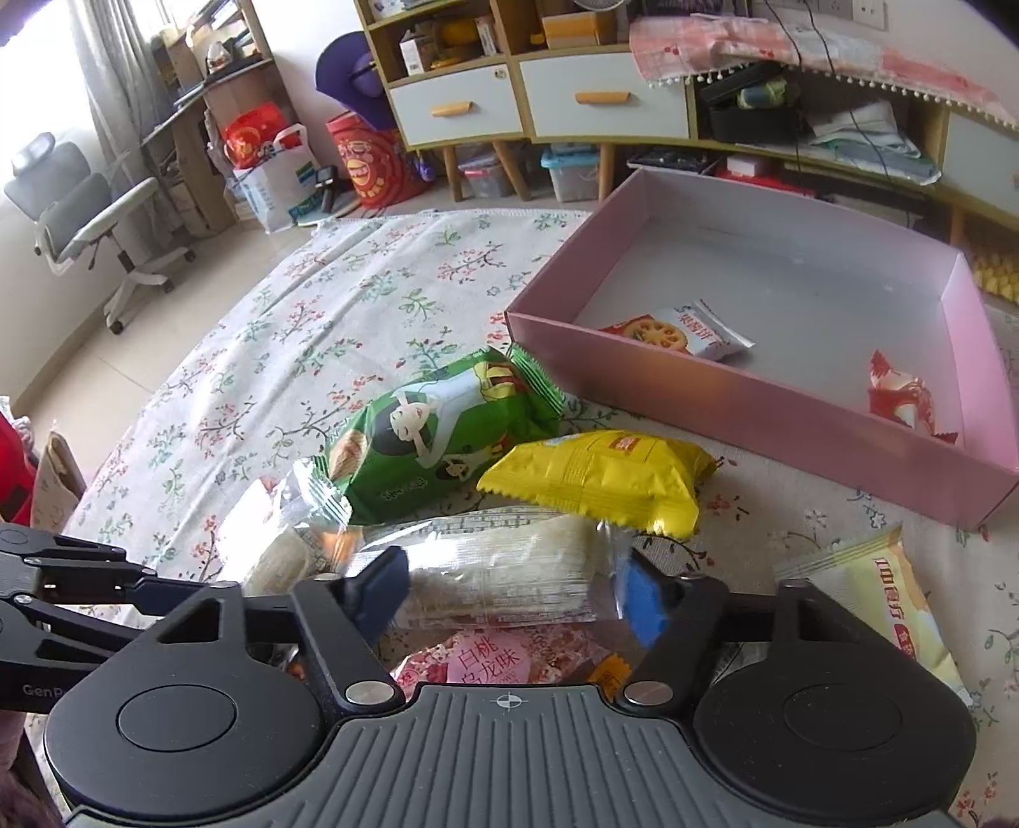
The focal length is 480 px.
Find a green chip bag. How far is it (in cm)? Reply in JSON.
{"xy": [432, 439], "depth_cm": 18.4}
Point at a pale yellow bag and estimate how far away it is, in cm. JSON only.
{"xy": [880, 599], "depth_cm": 12.7}
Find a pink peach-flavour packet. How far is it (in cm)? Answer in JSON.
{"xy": [489, 662], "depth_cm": 13.9}
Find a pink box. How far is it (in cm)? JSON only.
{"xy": [733, 388], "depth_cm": 17.2}
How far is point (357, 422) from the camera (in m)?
0.204
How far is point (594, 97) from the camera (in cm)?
79.3
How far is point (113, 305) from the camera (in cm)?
155.7
